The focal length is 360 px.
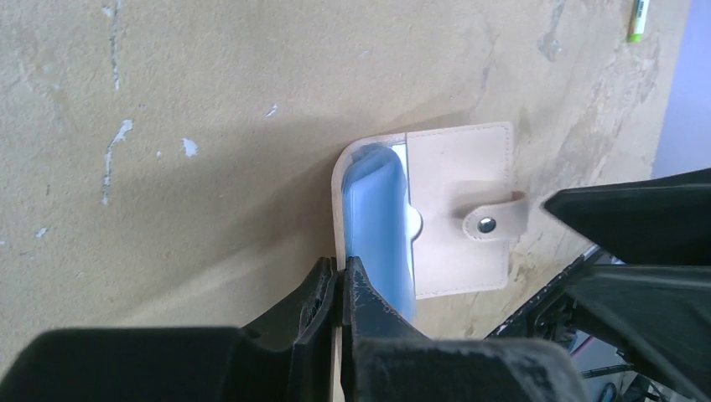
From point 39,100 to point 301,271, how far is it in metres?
0.12

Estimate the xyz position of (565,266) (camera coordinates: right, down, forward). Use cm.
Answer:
(23.7, 7.2, 41.5)

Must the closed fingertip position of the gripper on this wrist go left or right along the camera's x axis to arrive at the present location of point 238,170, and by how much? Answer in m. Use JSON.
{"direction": "left", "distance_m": 0.043}

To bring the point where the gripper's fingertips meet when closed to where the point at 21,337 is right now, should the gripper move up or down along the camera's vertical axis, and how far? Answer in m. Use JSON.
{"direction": "down", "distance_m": 0.019}

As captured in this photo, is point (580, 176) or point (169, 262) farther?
point (580, 176)

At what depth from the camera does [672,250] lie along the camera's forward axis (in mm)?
166

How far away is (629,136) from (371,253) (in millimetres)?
441

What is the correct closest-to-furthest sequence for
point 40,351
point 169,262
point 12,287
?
point 40,351, point 12,287, point 169,262

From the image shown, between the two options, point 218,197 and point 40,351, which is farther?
point 218,197

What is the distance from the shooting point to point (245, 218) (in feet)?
0.52

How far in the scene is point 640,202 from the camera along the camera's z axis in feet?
0.51

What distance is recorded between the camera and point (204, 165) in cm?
14.1

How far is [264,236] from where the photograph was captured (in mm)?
165

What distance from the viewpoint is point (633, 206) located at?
15.8 cm

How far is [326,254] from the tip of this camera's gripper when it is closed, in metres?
0.04

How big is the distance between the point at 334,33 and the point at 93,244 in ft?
0.42

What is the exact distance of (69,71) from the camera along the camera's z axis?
109mm

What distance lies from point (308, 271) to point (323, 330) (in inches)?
4.32

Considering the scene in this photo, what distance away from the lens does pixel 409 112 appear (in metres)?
0.20

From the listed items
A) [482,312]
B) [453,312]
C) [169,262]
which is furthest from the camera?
[482,312]

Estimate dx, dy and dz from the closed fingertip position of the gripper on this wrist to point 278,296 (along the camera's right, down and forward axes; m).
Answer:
(-0.033, 0.021, 0.030)

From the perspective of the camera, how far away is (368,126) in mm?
186

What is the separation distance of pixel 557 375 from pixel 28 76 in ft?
0.48

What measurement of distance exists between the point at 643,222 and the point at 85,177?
22.4cm

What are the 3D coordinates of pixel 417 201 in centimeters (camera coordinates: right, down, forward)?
(2.9, -0.2, 18.5)

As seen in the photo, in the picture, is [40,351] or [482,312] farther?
[482,312]

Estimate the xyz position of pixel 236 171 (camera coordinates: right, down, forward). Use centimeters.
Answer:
(-5.2, -1.4, 14.9)
